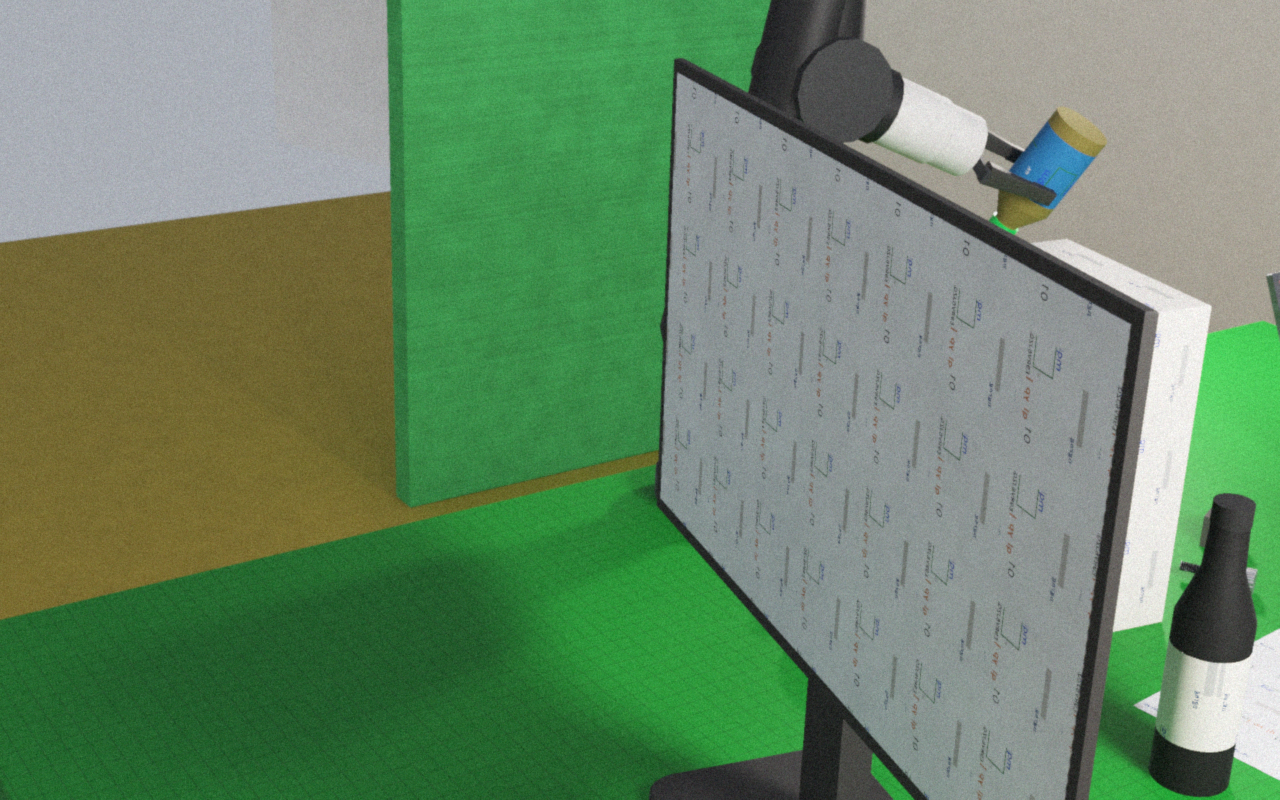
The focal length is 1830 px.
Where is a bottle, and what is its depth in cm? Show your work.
Pixel: (1050, 166)
Edges: (1020, 156), (1067, 192)
Size in pixels = sqrt((1067 - 1020)^2 + (192 - 156)^2) = 59 px
Real size ≈ 5.8 cm
Depth = focal length * real size / size in pixels = 1830 * 5.8 / 59 = 179.9 cm
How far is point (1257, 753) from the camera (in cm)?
143.5
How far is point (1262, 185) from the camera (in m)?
4.707
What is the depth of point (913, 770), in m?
1.116
